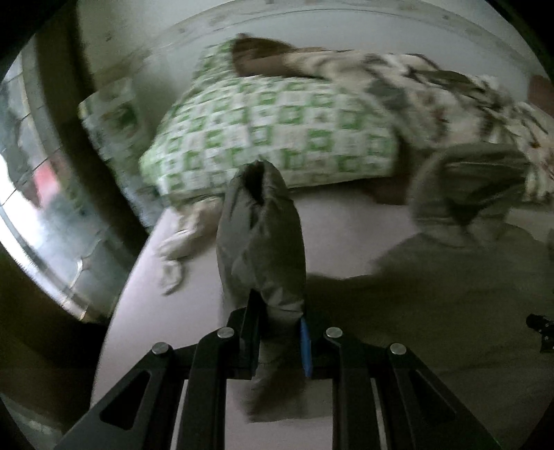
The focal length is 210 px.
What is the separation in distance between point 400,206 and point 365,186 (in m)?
0.098

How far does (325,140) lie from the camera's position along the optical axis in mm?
310

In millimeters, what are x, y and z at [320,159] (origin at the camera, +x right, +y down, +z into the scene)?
(74, -124, 331)

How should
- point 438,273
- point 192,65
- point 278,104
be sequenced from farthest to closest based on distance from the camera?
point 192,65
point 278,104
point 438,273

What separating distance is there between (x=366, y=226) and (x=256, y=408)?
1.163 ft

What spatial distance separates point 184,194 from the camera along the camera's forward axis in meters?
0.413

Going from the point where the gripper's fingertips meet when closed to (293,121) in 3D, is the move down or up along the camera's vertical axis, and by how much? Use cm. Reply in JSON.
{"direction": "up", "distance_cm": 22.0}

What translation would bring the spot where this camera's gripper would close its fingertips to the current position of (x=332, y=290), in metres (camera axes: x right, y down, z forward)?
(0.085, 0.048, 0.173)

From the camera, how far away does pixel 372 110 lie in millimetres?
290

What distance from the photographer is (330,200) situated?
442 mm

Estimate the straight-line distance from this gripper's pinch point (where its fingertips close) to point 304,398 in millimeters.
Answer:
175

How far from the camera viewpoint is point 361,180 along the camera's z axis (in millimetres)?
482

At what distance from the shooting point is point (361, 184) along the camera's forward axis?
480 mm

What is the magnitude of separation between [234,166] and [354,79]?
0.273m

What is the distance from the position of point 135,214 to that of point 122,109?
407mm

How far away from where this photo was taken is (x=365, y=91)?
0.284 m

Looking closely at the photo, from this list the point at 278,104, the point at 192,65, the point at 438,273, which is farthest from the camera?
the point at 192,65

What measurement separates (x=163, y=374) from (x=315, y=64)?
453 mm

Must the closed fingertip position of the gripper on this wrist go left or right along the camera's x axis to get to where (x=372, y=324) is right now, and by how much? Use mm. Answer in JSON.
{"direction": "right", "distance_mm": 128}

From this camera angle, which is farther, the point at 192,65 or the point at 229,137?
the point at 192,65

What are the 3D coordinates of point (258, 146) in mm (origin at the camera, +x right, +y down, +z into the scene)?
(-28, -150, 337)

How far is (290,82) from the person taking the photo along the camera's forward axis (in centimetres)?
32.7

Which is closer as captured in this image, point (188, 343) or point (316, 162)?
point (188, 343)

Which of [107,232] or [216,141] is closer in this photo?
[216,141]

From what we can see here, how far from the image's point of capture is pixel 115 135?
46.2 cm

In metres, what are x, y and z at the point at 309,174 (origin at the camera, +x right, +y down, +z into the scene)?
(0.059, -0.107, 0.361)

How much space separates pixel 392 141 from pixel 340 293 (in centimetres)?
26.2
